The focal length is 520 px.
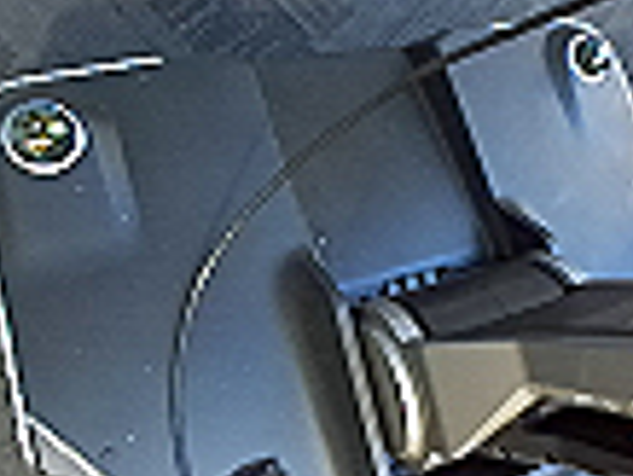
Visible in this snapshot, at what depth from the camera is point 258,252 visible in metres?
0.425

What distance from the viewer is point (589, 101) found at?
555 millimetres

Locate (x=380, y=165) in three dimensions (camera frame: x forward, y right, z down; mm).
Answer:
(499, 61, -69)

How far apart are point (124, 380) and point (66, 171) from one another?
0.165 metres

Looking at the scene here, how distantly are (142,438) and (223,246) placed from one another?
15.3 centimetres

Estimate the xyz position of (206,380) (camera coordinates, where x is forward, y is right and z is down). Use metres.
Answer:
(0.390, -0.082, 0.107)

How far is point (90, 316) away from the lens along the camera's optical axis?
38.5 centimetres

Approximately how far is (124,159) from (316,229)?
0.548ft

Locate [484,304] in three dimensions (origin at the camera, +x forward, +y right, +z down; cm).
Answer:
(36.8, 12.2, 4.8)

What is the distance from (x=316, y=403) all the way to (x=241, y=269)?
0.120 metres

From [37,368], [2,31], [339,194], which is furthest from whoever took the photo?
[2,31]

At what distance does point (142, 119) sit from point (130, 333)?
17.5 cm

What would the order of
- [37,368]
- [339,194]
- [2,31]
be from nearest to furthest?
1. [37,368]
2. [339,194]
3. [2,31]

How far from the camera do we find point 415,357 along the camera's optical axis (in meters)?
0.360

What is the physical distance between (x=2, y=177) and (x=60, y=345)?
0.437 feet

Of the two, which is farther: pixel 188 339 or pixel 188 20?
pixel 188 20

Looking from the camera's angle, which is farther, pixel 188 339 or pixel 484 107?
pixel 484 107

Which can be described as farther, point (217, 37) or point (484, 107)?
point (217, 37)

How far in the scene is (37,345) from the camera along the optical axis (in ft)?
1.220

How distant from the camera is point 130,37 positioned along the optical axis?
702 millimetres

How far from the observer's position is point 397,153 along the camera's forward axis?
507 millimetres

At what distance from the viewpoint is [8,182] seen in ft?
1.304

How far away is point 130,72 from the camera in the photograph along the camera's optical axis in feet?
1.463
